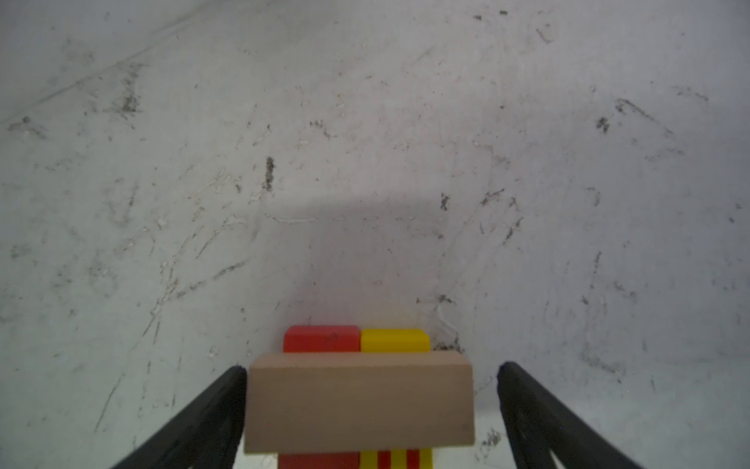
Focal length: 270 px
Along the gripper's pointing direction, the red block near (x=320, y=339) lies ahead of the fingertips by 12 millimetres.
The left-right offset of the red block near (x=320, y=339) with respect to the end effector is 18 millimetres to the left.
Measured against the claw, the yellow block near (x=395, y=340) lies right.
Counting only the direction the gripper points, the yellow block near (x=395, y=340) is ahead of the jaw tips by 13 millimetres.
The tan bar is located 9 millimetres from the end effector's fingertips.
